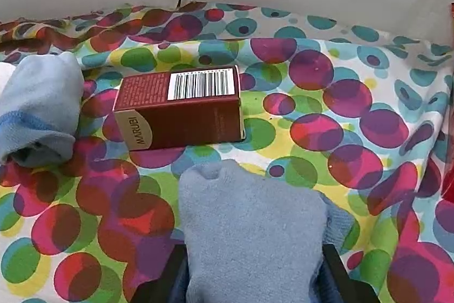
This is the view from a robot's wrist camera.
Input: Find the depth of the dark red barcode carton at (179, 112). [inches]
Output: ~5.9 inches
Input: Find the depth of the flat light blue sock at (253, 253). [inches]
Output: ~3.7 inches
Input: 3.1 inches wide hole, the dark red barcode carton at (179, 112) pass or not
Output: yes
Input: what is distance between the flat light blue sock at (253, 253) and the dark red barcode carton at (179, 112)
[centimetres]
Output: ~8.3 centimetres
